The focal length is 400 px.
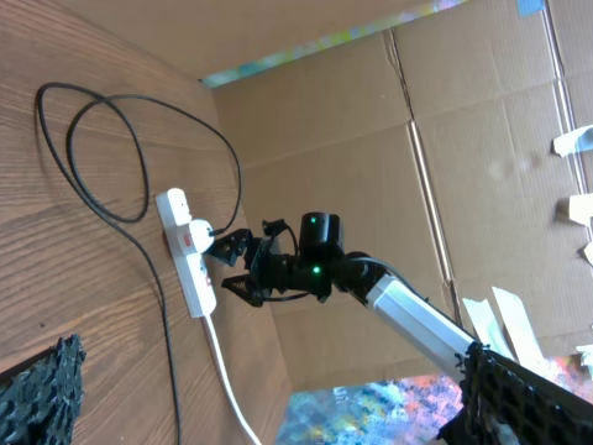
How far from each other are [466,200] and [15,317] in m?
0.90

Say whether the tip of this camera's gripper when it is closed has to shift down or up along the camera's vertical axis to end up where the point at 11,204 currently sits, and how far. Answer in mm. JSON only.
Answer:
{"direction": "up", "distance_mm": 51}

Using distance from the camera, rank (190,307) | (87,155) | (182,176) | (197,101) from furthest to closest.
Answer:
(197,101) → (182,176) → (190,307) → (87,155)

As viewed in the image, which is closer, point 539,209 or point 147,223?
point 147,223

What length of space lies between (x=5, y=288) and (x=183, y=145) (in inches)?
18.51

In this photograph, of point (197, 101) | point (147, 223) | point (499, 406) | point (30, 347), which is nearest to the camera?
point (499, 406)

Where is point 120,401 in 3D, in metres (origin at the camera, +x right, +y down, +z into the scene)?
(-0.196, 0.198, 0.433)

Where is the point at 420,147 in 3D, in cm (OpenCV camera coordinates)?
(28.7, -17.4, 94.6)

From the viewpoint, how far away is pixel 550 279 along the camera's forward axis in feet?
3.11

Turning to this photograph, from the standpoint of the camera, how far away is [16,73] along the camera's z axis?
39.8 cm

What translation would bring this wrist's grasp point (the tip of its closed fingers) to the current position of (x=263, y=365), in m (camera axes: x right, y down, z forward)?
(-0.068, 0.283, 0.793)

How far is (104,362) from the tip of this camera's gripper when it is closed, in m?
0.41

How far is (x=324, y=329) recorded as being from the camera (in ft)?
3.37

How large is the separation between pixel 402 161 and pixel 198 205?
49.1 centimetres

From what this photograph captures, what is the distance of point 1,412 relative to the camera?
0.215 feet

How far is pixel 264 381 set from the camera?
2.838 feet

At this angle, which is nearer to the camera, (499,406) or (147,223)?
(499,406)

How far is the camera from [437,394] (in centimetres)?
101.8

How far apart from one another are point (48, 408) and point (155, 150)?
2.010 ft

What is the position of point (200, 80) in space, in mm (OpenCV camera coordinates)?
(-224, -330, 924)

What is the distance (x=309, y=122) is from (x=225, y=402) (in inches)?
25.24

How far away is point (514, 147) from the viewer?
2.998 feet

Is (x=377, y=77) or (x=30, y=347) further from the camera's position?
(x=377, y=77)

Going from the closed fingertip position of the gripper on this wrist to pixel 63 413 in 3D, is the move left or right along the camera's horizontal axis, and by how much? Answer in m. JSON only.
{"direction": "left", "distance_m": 0.045}

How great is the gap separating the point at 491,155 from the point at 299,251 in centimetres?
54.9

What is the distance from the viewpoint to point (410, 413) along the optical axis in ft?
3.41

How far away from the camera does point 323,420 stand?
3.492 ft
